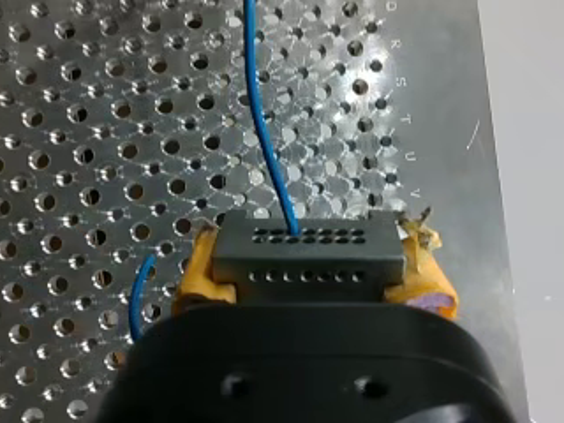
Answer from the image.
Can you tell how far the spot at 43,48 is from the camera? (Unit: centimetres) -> Its depth is about 26.0cm.
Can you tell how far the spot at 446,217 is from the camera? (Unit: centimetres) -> Its depth is about 29.0cm.
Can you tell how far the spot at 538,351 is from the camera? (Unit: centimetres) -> Its depth is about 31.4cm.
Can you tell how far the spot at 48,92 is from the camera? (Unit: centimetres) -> Its depth is about 26.1cm.
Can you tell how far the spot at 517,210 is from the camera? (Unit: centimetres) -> Its depth is about 31.0cm.
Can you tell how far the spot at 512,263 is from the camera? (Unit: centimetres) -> Its depth is about 30.9cm.
